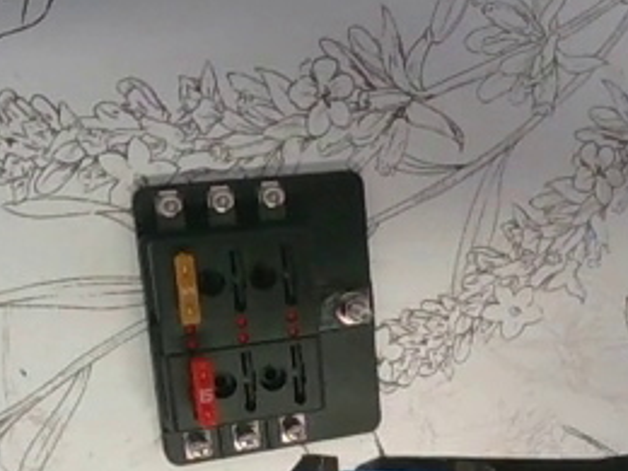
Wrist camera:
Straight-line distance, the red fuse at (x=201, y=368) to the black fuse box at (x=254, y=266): 34 millimetres.
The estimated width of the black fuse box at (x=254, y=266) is 71 millimetres.
